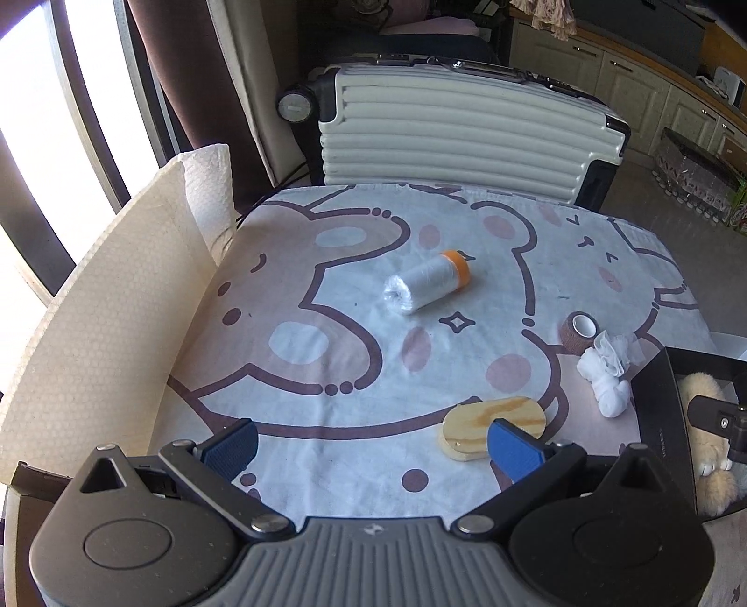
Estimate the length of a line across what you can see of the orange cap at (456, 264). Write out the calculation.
True span: about 4.0 cm
Endpoints: (449, 250), (467, 283)
Span in the image = sqrt((467 - 449)^2 + (283 - 250)^2) = 38 px
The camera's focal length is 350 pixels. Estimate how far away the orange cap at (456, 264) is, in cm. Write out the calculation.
Distance = focal length * true span / span in the image = 350 * 4.0 / 38 = 36.8 cm
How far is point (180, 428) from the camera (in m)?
0.303
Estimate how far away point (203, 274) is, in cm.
41.3
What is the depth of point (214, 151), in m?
0.346
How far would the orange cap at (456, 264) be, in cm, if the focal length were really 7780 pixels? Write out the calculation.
Distance = focal length * true span / span in the image = 7780 * 4.0 / 38 = 818.9 cm
